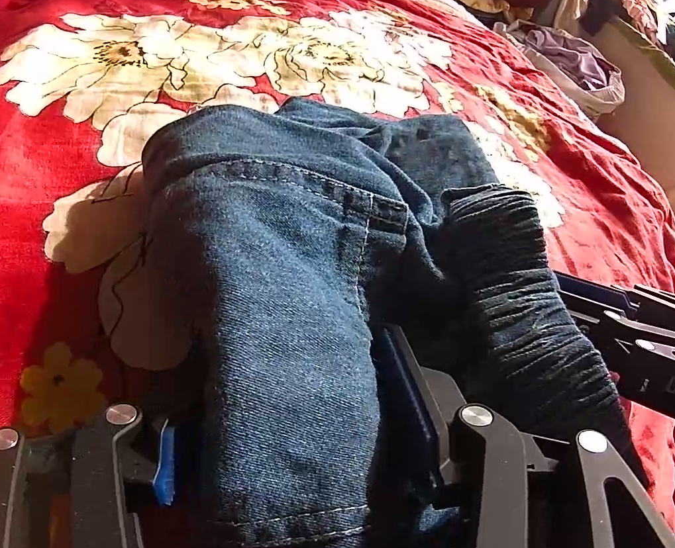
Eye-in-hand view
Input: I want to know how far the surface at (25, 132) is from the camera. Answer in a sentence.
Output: Looking through the camera, the surface at (25, 132) is about 0.136 metres away.
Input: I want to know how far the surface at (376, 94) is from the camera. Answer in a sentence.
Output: Looking through the camera, the surface at (376, 94) is about 0.259 metres away.
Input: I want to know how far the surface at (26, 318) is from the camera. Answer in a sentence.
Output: Looking through the camera, the surface at (26, 318) is about 0.104 metres away.
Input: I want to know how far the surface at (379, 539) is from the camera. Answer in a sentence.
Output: Looking through the camera, the surface at (379, 539) is about 0.070 metres away.
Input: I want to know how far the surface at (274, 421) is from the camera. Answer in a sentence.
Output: Looking through the camera, the surface at (274, 421) is about 0.076 metres away.
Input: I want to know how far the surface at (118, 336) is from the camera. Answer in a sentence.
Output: Looking through the camera, the surface at (118, 336) is about 0.116 metres away.
